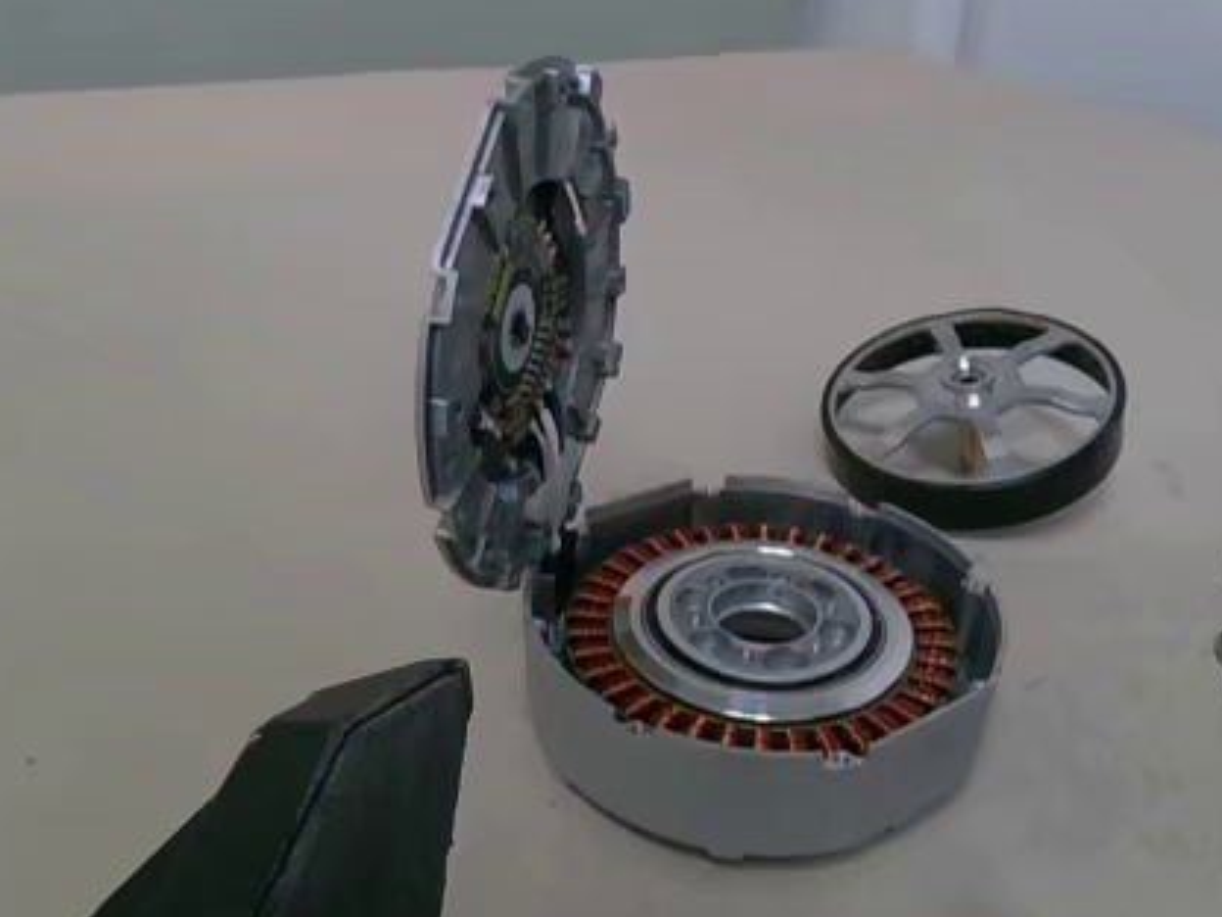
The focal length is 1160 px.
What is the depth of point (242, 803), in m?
0.07
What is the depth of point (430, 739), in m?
0.09
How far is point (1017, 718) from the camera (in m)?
0.22
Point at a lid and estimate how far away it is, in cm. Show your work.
Position in the image: (521, 351)
Opposite edges: (502, 587), (541, 60)
Size in the image = √((541 − 502)² + (587 − 60)²) = 528 px
Physical size ≈ 7.2 cm
Distance from the camera = focal length × physical size / size in the image = 1160 × 7.2 / 528 = 15.8 cm
